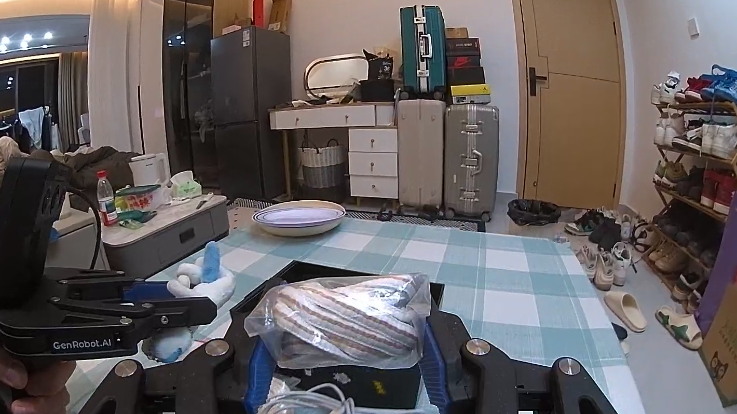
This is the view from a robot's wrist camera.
The way the white dresser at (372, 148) must go, vertically in the frame, to land at the black box at (372, 387) is down.
Pushing the black box at (372, 387) to the white dresser moves it, in depth from the camera, farther
